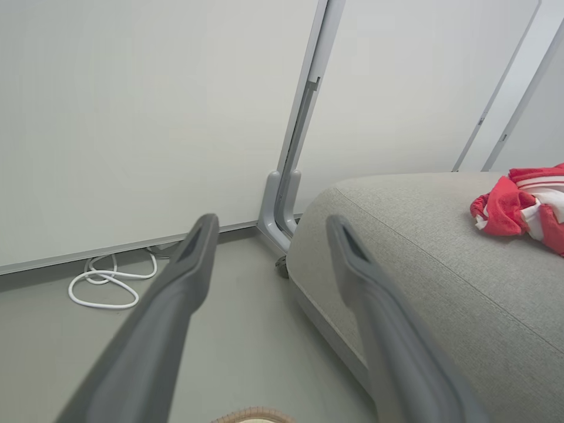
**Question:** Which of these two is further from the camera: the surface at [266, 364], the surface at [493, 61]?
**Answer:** surface at [493, 61]

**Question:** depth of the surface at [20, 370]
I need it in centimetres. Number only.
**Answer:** 45.1

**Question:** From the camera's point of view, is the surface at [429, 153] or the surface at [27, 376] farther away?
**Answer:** surface at [429, 153]

